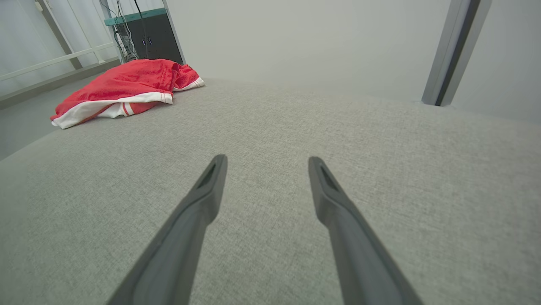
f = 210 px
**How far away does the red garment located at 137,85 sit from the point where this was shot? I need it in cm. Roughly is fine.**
35

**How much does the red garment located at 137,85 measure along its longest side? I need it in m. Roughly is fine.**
0.26

